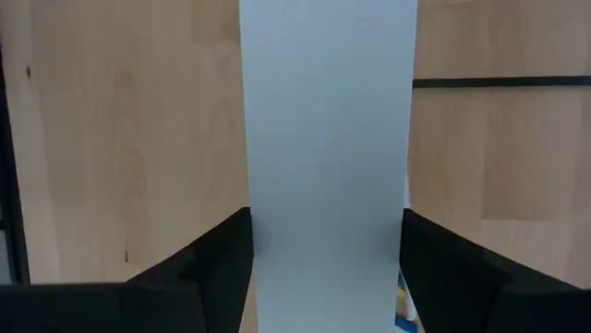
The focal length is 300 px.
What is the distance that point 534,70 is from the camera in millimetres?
161

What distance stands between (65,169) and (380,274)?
9.88 inches

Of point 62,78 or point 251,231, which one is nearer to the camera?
point 251,231

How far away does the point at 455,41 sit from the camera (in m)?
0.168

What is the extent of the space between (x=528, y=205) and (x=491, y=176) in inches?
1.01

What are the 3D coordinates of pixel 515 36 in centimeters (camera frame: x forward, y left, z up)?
(16.1, -11.9, 7.1)

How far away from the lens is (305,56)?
0.319ft

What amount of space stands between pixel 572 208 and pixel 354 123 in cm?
15.2

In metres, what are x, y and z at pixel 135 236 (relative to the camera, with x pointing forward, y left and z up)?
(0.226, 0.122, -0.052)

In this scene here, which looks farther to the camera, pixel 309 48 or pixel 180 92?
pixel 180 92

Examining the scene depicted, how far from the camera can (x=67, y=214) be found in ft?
0.779

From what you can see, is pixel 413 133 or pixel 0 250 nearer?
pixel 413 133

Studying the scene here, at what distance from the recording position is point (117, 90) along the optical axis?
0.217m

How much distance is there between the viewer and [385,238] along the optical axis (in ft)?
0.338

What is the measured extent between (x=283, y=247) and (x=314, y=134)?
1.62 inches

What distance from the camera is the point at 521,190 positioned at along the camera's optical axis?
0.550 feet

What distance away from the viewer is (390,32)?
0.094 m

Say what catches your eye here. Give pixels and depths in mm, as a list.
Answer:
- flat white cover strip [325, 139]: 100 mm
